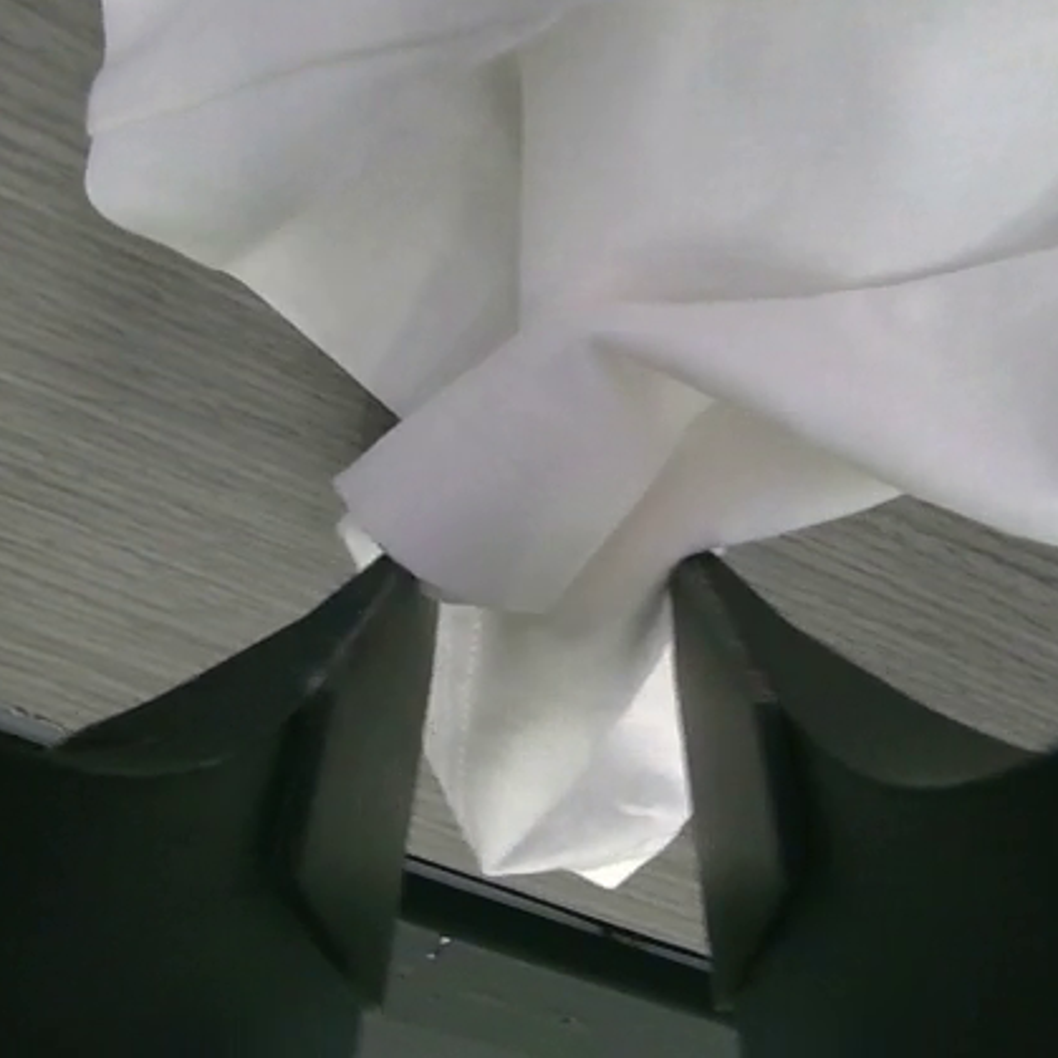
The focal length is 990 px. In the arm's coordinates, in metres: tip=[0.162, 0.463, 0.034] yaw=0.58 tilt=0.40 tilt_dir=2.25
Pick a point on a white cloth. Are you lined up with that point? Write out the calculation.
White cloth: at (741, 193)
Spot straight below the gripper: (548, 570)
Offset right in the image ≈ 0.025 m
Offset up in the image ≈ 0.056 m
Image right, in the arm's axes = (cos(yaw), sin(yaw)) = (cos(0.58), sin(0.58)) = (0.836, 0.548)
Image up, in the arm's axes = (-sin(yaw), cos(yaw)) = (-0.548, 0.836)
Move = offset right × image right + offset up × image up = 0.025 × (0.836, 0.548) + 0.056 × (-0.548, 0.836) = (-0.010, 0.061) m
Target = tip + move = (0.162, 0.463) + (-0.010, 0.061) = (0.152, 0.524) m
Distance to move = √((-0.010)² + 0.061²) = 0.062 m
Lined up (within 0.02 m)? 0.062 ≥ 0.02, so no
